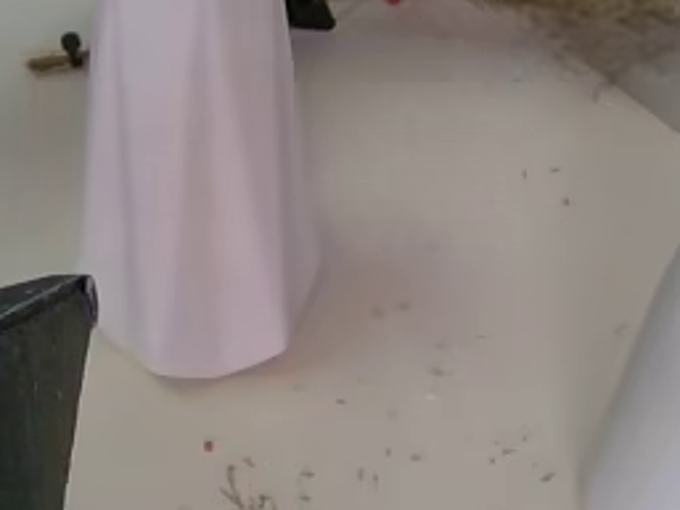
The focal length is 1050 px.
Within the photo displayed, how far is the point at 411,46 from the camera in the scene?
46.7cm

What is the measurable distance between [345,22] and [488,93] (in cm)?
7.6

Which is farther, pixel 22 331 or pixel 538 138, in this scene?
pixel 538 138

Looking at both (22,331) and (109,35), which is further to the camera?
(109,35)

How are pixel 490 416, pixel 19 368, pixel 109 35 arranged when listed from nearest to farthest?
pixel 19 368, pixel 109 35, pixel 490 416

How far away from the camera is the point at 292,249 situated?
31.9 centimetres

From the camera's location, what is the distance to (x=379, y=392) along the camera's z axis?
342mm

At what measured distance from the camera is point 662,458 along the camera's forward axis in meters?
0.262

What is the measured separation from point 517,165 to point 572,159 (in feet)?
0.079

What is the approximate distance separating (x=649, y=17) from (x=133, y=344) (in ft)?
0.995

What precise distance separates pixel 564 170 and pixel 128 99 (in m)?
0.209

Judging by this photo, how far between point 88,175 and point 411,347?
0.124 m

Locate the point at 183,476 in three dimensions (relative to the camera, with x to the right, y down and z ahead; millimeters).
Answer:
(-47, 66, 316)

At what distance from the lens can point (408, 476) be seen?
322 millimetres

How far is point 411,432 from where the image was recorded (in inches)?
13.11

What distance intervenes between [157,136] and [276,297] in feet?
0.233

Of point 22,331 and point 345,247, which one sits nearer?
point 22,331

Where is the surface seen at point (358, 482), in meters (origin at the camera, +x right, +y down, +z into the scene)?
(0.005, 0.068, 0.320)

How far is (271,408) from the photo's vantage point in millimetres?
335

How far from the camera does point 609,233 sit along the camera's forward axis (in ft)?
1.306

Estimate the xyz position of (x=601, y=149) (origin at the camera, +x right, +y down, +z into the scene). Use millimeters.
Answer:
(107, -44, 430)

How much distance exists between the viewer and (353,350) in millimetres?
353

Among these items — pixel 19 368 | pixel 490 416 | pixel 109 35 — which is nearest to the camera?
pixel 19 368
